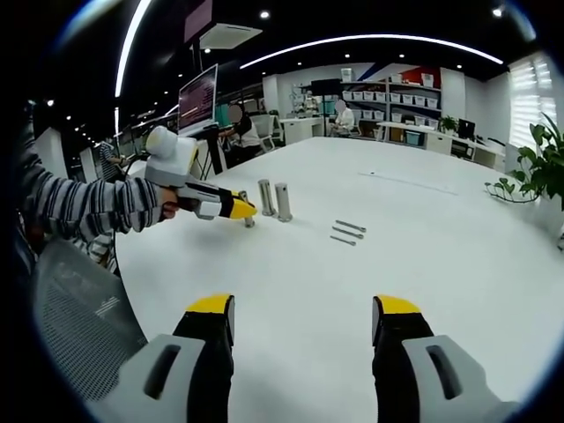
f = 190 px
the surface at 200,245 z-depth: 28.0 centimetres.
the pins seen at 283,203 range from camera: 30.4 centimetres.
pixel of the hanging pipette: Not in this picture.
